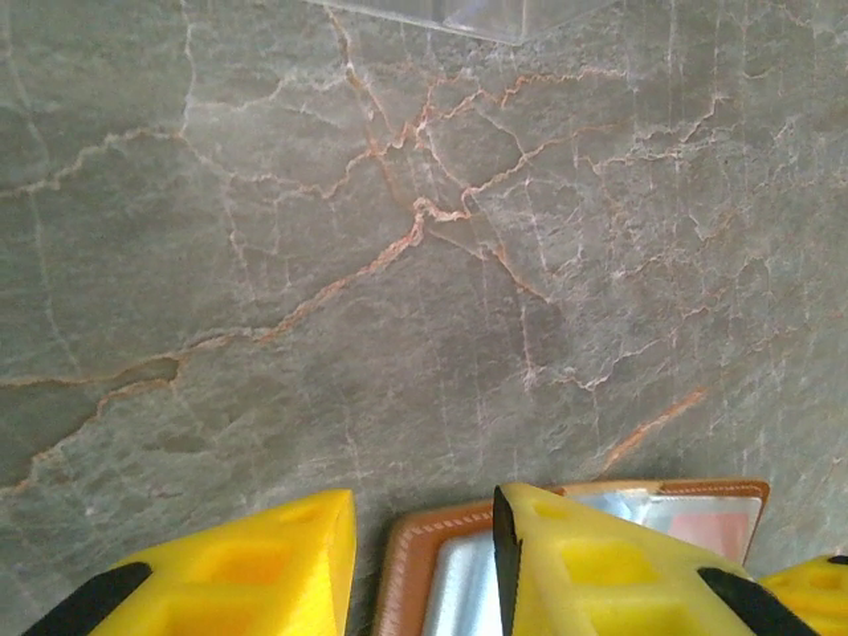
distance from fingertips to the brown cover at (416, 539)? -> 2.7cm.
